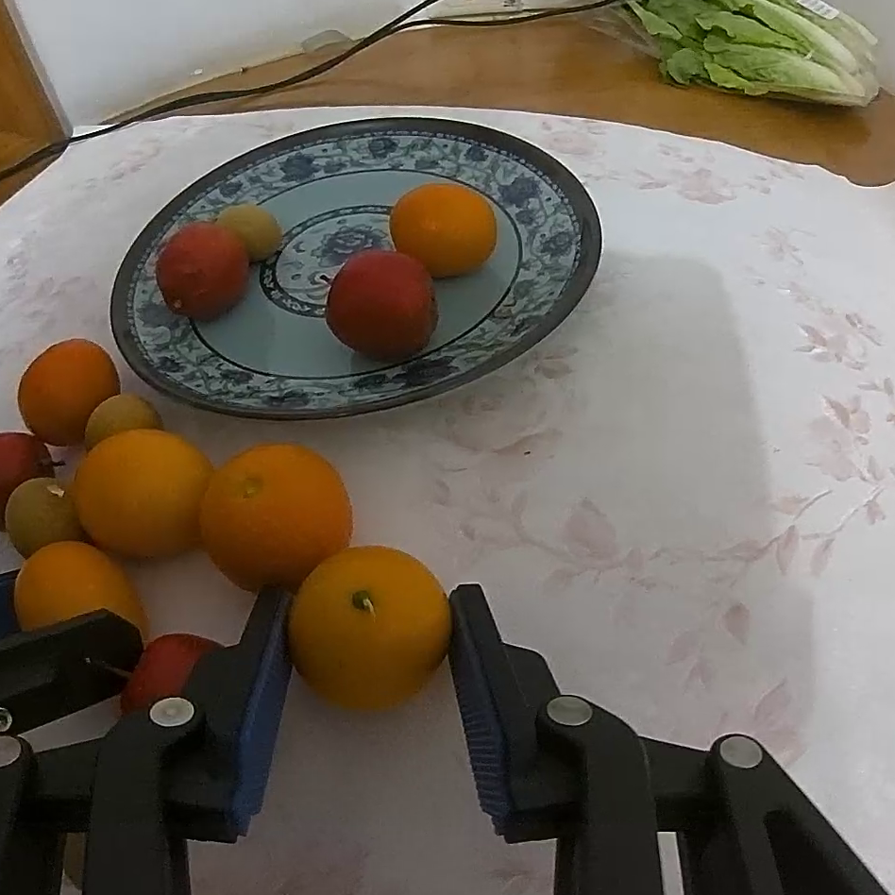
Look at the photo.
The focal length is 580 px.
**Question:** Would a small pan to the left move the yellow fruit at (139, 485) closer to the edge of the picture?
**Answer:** no

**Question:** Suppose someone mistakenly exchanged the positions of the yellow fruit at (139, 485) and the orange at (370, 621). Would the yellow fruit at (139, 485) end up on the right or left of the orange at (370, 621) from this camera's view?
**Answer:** right

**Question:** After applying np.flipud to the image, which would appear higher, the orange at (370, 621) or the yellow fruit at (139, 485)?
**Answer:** the orange

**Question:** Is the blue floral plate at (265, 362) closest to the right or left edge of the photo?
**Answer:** left

